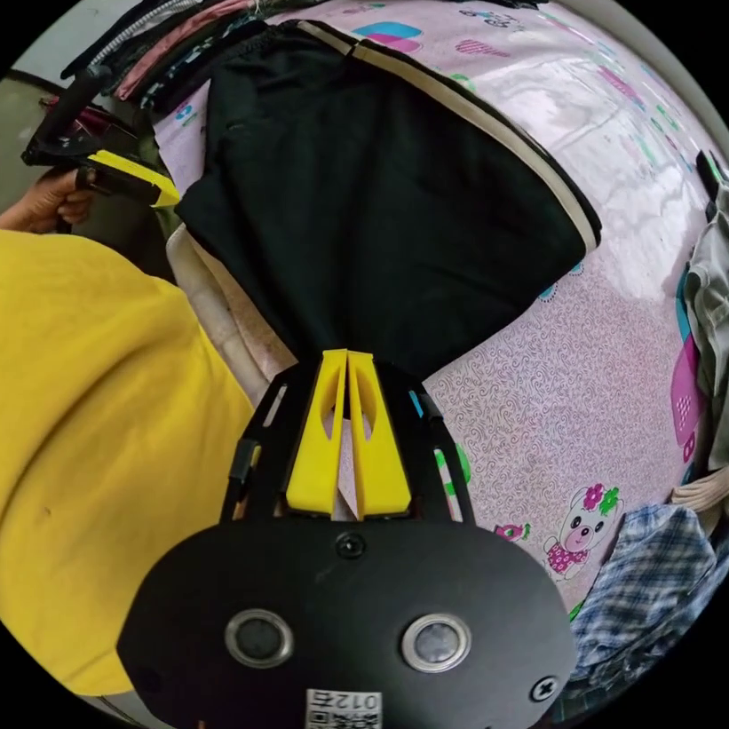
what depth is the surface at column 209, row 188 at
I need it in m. 0.162
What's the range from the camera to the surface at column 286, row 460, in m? 0.068
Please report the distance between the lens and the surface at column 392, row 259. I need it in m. 0.172
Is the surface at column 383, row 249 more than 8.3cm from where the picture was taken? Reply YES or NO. YES
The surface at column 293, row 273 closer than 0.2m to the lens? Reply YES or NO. YES
